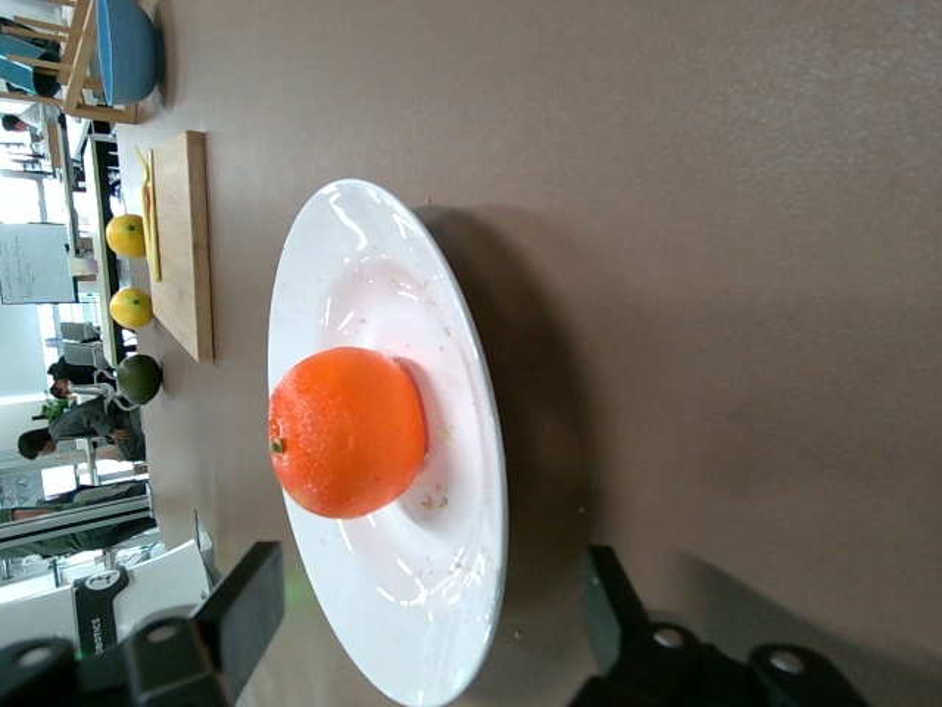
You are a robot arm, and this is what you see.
Query: How much is the width of the orange near 348,442 (millimeters)? Leave out the unit.
Result: 66
